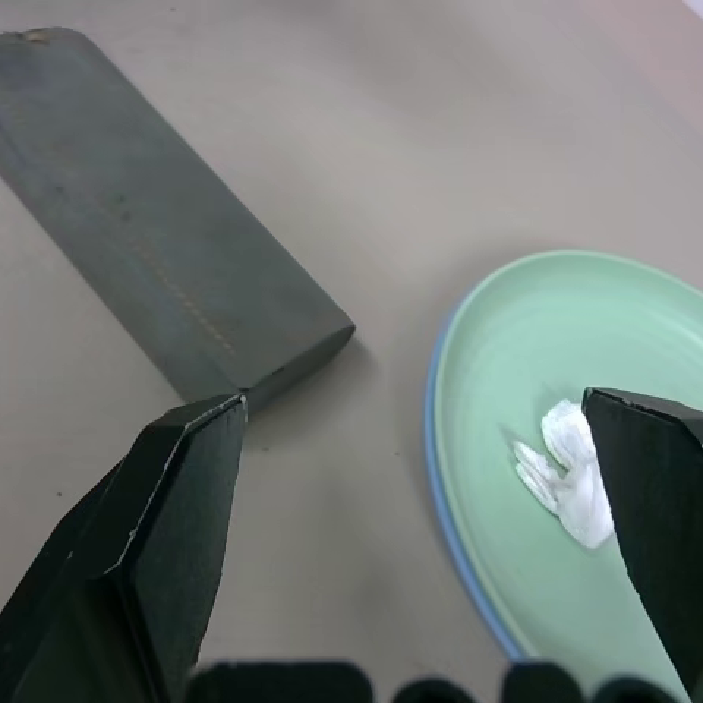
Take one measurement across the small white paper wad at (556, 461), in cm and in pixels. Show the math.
Real size: about 4.7 cm
Edges: (543, 416), (579, 542)
Size in pixels = sqrt((579 - 543)^2 + (542 - 416)^2) = 131 px
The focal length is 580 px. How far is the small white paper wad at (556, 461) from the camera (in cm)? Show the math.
Depth = focal length * real size / size in pixels = 580 * 4.7 / 131 = 20.8 cm
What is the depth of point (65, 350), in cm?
17.9
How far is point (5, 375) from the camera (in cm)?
16.8
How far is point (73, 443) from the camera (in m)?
0.17
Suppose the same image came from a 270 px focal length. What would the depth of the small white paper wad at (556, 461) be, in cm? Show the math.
Depth = focal length * real size / size in pixels = 270 * 4.7 / 131 = 9.7 cm
